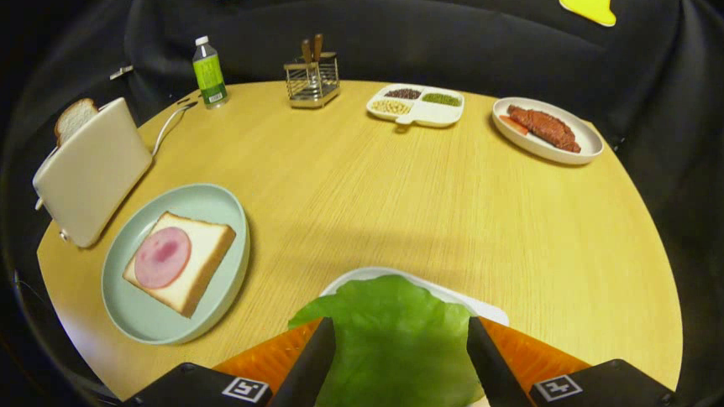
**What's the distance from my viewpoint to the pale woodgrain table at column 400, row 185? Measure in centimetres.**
It's roughly 31.7 cm from the lens.

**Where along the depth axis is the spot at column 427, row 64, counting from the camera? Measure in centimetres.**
Looks like 56.3 cm.

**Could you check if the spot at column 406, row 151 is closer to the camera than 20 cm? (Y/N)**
N

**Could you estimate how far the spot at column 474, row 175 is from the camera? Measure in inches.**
It's 12.5 in away.

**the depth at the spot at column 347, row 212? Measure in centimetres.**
It's about 29.4 cm away.

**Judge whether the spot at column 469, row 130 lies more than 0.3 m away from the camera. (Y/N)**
Y

